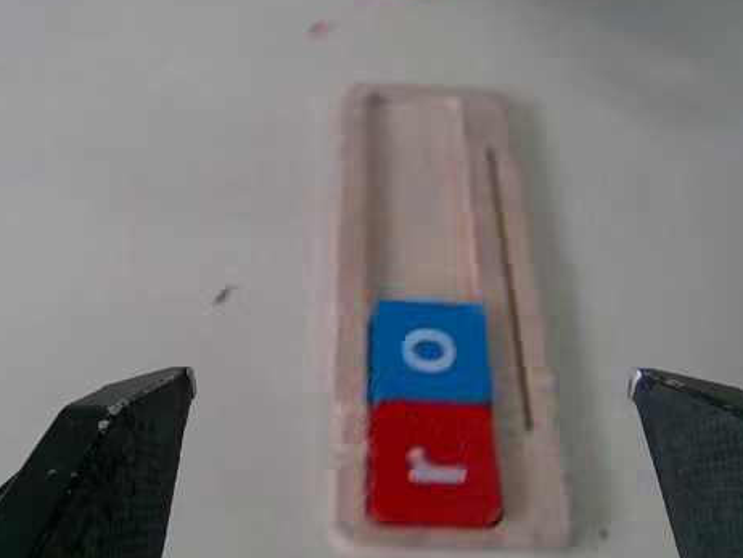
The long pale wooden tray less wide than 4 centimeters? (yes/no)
no
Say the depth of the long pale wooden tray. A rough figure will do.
I'd say 21 centimeters.
